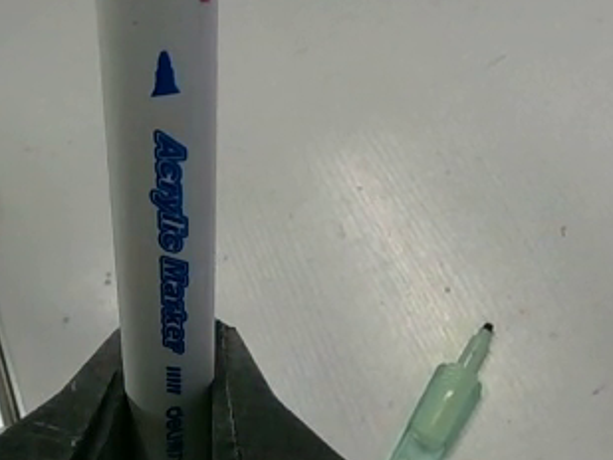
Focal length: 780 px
> i need the depth for the translucent green pen near (437, 411)
(Unit: centimeters) Just the number.
44.4
> Say the depth of the grey-white pen near (159, 153). (Unit: centimeters) Just the number.
8.9
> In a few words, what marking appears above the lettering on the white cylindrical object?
A solid blue nib-shaped symbol
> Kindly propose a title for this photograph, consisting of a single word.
Stationery
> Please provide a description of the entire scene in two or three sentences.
A white marker bearing the blue words "Acrylic Marker" is held upright between dark gripper fingers at the lower left. A translucent green pen-like object with a dark tip lies on the pale surface at the lower right. The surface shows faint streaks and several small specks.
